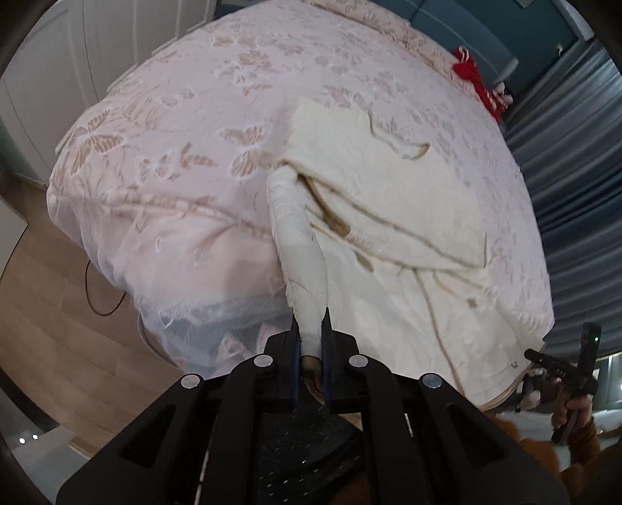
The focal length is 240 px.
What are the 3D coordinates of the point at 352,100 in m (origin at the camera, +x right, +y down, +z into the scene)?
(0.107, -0.391, 0.521)

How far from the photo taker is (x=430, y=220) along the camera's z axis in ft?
1.29

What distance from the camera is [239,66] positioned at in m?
0.42

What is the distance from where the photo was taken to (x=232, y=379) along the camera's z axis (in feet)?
0.21

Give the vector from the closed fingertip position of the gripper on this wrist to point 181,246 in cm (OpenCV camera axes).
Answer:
(-14.6, -4.1, 11.2)

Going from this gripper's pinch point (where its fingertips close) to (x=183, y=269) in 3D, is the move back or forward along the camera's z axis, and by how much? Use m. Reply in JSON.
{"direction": "forward", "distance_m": 0.100}

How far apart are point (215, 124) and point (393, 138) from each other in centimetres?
39.1

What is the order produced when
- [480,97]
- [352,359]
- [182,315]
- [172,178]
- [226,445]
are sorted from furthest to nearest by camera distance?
[480,97], [172,178], [182,315], [352,359], [226,445]

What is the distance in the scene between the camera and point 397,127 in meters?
0.55

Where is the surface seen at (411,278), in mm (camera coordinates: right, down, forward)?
(148, 39, 329)

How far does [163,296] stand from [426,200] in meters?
0.45

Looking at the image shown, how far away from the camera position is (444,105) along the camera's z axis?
804mm

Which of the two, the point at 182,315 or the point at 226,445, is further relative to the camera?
the point at 182,315

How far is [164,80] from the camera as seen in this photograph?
1.098 ft

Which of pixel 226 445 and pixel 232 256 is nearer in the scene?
pixel 226 445

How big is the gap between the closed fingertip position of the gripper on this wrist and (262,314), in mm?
118

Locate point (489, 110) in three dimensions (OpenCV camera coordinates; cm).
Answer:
(138.9, -110.8, 122.0)

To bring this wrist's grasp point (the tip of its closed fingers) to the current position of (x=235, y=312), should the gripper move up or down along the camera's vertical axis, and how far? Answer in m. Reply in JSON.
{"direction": "down", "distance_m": 0.025}

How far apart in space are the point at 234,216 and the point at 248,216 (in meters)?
0.02

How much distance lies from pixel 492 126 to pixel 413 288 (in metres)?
1.67

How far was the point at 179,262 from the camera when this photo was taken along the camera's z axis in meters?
0.23

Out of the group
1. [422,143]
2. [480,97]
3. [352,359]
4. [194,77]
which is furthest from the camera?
[480,97]

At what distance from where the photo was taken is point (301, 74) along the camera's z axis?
489 mm

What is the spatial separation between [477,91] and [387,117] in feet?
4.92

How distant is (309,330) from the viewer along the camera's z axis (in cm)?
10.2

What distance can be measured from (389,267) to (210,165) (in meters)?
0.30

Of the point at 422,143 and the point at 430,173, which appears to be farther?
the point at 422,143
